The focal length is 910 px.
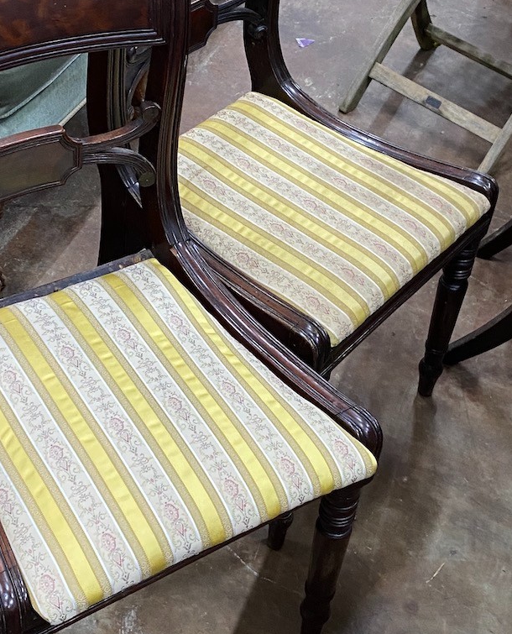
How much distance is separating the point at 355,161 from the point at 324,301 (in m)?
0.33

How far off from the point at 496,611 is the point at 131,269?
85cm

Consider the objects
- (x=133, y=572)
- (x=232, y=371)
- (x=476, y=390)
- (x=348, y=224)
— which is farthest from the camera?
(x=476, y=390)

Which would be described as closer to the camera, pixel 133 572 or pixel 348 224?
pixel 133 572

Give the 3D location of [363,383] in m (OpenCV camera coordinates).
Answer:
(0.22, 0.14, 1.85)

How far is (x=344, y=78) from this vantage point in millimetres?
2556

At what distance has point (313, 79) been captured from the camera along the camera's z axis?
2.54m

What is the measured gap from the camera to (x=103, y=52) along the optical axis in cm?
119

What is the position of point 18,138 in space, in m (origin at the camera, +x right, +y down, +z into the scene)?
(-0.28, -0.21, 1.05)

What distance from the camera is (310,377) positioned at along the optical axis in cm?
121

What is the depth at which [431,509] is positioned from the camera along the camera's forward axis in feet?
5.47

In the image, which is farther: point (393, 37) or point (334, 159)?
point (393, 37)

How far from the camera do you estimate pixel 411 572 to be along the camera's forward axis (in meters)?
1.57

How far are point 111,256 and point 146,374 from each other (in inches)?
13.8

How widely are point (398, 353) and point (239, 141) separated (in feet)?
2.04

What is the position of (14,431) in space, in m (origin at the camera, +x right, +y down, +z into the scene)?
(-0.29, 0.14, 1.07)

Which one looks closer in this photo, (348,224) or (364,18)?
(348,224)

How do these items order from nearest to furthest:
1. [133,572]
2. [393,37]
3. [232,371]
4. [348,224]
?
1. [133,572]
2. [232,371]
3. [348,224]
4. [393,37]

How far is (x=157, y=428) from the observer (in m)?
1.10

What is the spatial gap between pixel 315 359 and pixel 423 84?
5.13 feet

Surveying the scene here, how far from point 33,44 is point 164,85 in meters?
0.19

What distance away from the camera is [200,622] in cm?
146

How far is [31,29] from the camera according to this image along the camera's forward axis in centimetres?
102
